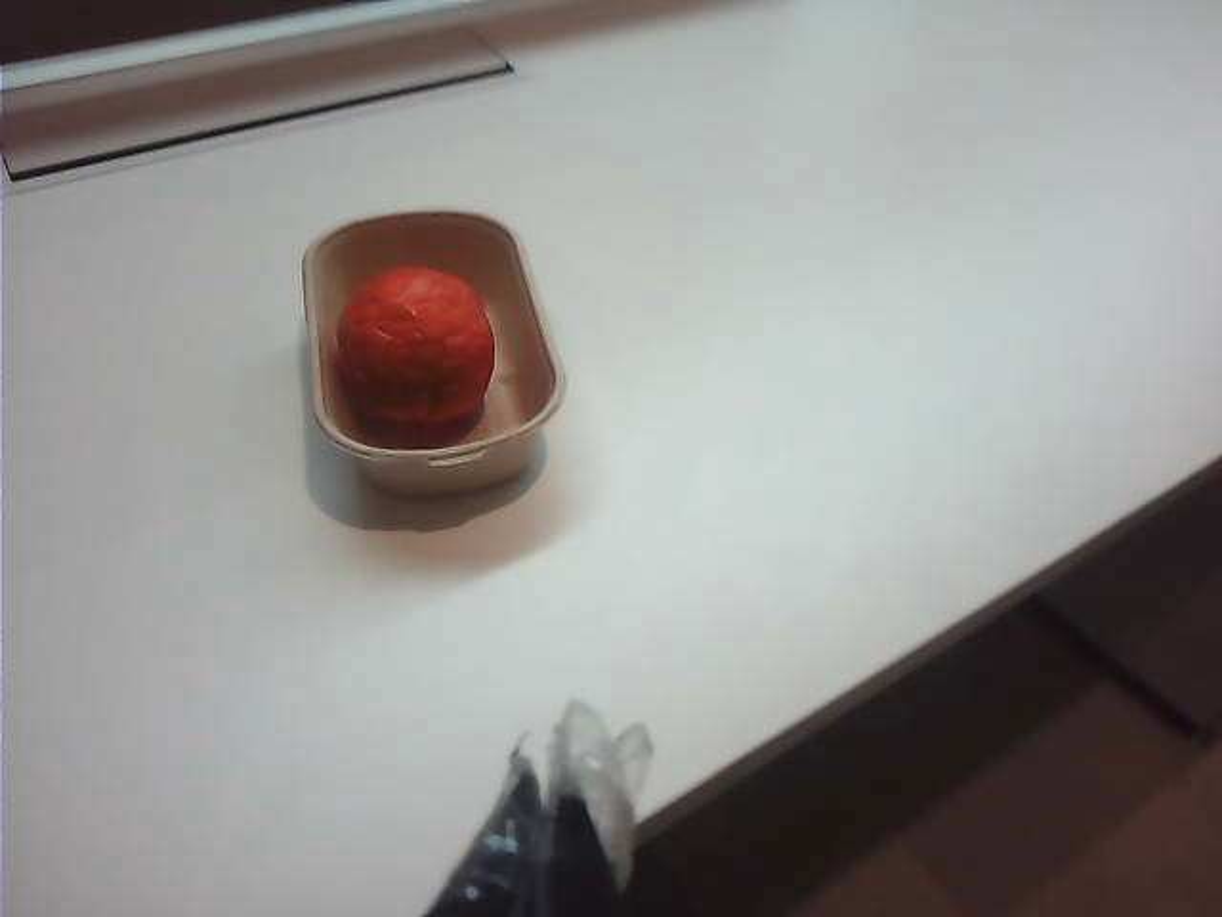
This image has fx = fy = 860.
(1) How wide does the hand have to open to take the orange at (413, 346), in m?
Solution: about 0.069 meters
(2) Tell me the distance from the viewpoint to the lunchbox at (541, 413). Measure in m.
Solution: about 0.381 meters
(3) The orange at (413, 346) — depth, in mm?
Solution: about 387 millimeters
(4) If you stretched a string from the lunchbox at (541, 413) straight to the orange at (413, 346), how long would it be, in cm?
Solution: about 6.5 centimeters
